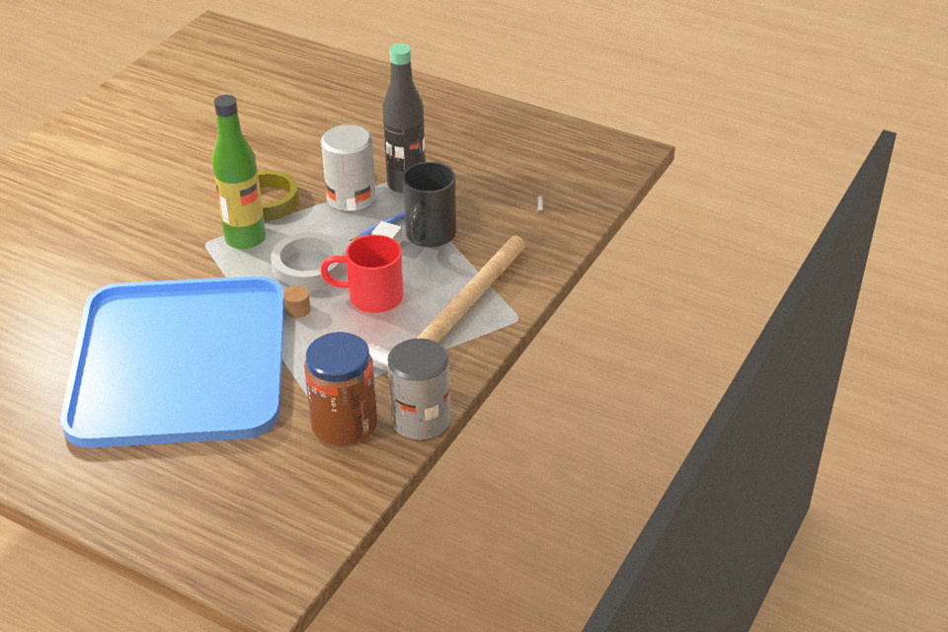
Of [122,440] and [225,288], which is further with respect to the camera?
[225,288]

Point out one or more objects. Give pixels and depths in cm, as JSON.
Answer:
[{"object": "bottle", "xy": [236, 180], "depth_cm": 189.4}]

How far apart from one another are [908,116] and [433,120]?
1.738m

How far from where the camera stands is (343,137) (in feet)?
6.530

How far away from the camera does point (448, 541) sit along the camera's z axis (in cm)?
245.5

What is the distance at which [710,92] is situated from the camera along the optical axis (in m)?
3.580

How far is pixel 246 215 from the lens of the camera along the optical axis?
1.937m

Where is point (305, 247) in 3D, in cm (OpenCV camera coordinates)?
(-24.2, -9.8, 196.4)

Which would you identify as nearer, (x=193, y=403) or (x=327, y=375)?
(x=327, y=375)

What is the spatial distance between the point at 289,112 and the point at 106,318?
0.552 meters

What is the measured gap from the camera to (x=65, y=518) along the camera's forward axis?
1595mm

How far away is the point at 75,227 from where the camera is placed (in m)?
2.015

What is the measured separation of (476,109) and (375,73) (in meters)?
0.206

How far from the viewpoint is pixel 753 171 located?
3311 millimetres

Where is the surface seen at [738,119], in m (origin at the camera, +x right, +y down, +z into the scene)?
(0.672, -0.498, 3.481)

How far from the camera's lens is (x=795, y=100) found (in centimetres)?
354.9

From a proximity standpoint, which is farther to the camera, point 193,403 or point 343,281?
point 343,281

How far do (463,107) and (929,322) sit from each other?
1223 mm
